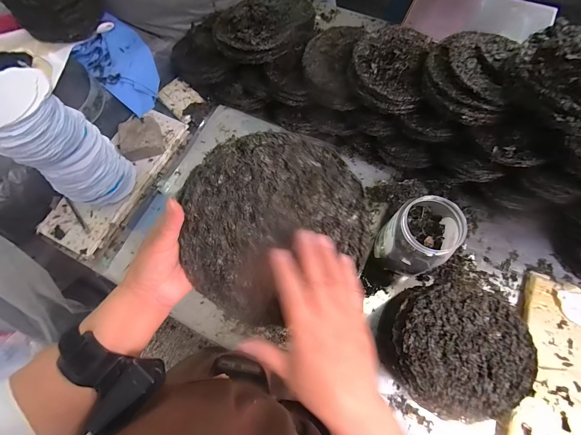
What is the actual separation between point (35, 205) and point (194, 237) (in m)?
0.738

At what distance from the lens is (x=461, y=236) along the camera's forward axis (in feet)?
1.633

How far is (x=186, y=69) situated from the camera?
80.0 cm

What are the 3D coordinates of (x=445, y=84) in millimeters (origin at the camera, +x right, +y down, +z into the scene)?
(282, -241, 507)

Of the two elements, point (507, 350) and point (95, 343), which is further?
point (507, 350)

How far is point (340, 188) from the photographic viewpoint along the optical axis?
0.973ft

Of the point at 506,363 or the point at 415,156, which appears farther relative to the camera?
the point at 415,156

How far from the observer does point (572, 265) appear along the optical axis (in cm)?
64.6

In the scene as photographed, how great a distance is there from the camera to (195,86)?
0.857 m

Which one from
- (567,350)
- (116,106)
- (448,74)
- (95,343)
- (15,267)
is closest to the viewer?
(95,343)

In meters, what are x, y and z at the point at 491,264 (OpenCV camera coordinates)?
(0.486, 0.113, 0.673)

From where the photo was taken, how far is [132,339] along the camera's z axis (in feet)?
0.893

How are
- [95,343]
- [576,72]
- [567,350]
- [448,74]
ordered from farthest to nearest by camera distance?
1. [567,350]
2. [448,74]
3. [576,72]
4. [95,343]

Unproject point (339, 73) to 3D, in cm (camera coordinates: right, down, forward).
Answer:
(11.2, -32.7, 63.4)

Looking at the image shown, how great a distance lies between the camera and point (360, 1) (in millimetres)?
1616

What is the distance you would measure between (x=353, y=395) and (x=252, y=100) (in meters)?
0.767

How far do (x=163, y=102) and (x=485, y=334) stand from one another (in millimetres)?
960

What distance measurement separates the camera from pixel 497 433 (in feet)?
1.821

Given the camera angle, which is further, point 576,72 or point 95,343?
point 576,72

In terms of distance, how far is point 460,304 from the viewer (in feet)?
1.574

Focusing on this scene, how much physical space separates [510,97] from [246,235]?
492 millimetres

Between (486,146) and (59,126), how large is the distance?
0.803 metres

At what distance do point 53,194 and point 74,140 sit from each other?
28.5cm
